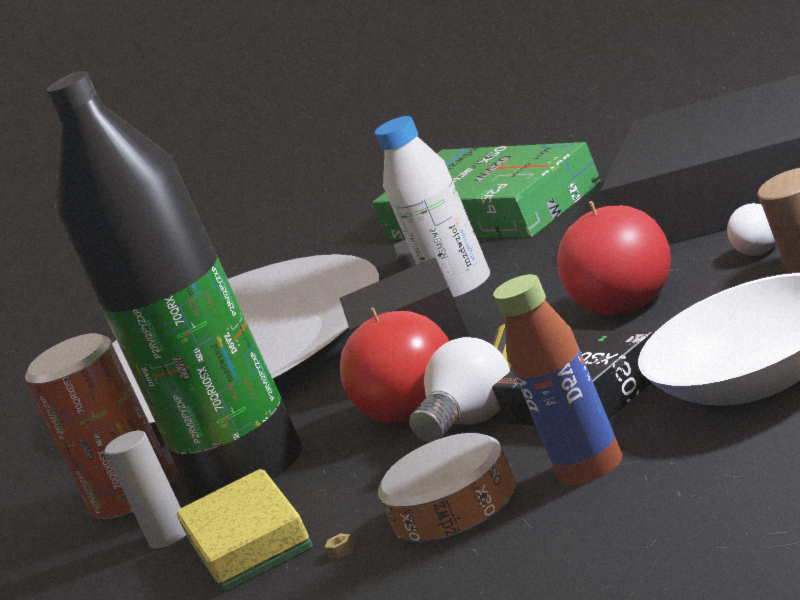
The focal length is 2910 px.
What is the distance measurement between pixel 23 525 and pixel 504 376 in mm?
408

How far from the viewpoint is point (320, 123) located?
2779 millimetres

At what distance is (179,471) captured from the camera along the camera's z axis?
2.064m

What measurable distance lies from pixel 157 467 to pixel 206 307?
0.377 feet

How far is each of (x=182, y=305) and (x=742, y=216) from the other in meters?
0.399

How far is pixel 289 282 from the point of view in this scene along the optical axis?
93.01 inches

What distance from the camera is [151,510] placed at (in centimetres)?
199.9

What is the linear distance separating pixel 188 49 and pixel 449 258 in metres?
1.080

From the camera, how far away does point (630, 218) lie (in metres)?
2.039

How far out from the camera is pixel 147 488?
199.3 centimetres

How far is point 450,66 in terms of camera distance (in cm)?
278.2

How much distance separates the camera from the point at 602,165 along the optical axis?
236.5cm

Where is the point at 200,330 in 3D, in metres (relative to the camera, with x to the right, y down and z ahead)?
(-0.137, 0.021, 2.001)

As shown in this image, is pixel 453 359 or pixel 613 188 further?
pixel 613 188

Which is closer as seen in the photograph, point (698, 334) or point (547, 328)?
point (547, 328)

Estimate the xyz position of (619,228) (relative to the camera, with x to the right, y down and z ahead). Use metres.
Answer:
(0.153, -0.050, 2.031)

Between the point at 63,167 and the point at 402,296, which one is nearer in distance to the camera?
the point at 63,167
